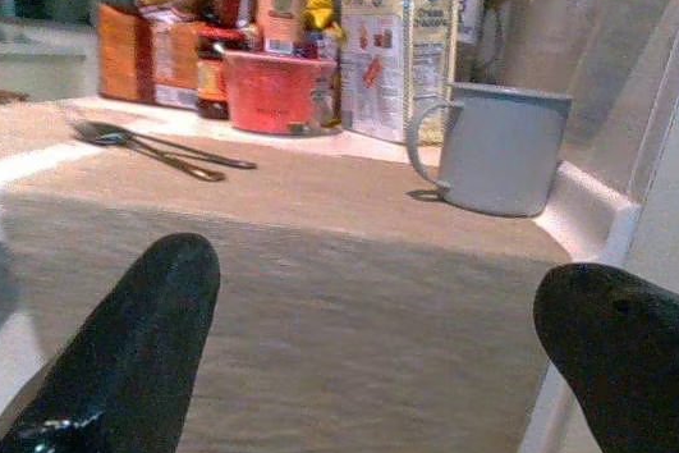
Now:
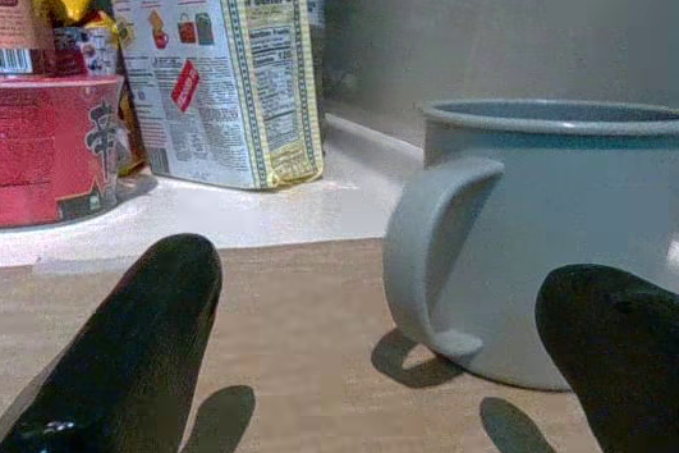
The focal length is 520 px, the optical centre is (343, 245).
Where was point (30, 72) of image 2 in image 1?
[290, 54]
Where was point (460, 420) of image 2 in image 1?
[428, 208]
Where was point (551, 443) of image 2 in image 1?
[458, 218]
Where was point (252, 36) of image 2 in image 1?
[415, 45]
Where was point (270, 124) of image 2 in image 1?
[417, 102]
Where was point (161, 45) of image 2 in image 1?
[363, 46]
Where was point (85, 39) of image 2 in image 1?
[321, 38]
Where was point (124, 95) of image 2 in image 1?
[336, 74]
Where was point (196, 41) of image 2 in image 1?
[382, 46]
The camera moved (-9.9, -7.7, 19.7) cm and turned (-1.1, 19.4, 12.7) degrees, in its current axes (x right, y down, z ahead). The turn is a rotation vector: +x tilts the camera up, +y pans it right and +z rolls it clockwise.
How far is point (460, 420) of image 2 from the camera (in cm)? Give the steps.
Match in image 1: (428, 208)
Lens distortion: small
Corrected for the turn = (428, 208) rotated by (1.1, -19.4, -12.7) degrees = (240, 200)
Shift in x = 240 - 460 = -220 px
Pixels from centre = 240 - 343 = -103 px
Depth = (focal length * move right - pixels from centre * move ahead) / shift = (520 * (-9.9) - (-103) * 19.7) / (-220) = (-5148 - (-2029.1)) / (-220) = -3118.9 / (-220) = 14.2 cm
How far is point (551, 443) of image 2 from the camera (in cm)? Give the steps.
Match in image 1: (458, 218)
Lens distortion: small
Corrected for the turn = (458, 218) rotated by (1.1, -19.4, -12.7) degrees = (272, 204)
Shift in x = 272 - 551 = -279 px
Pixels from centre = 272 - 343 = -71 px
Depth = (focal length * move right - pixels from centre * move ahead) / shift = (520 * (-9.9) - (-71) * 19.7) / (-279) = (-5148 - (-1398.7)) / (-279) = -3749.3 / (-279) = 13.4 cm
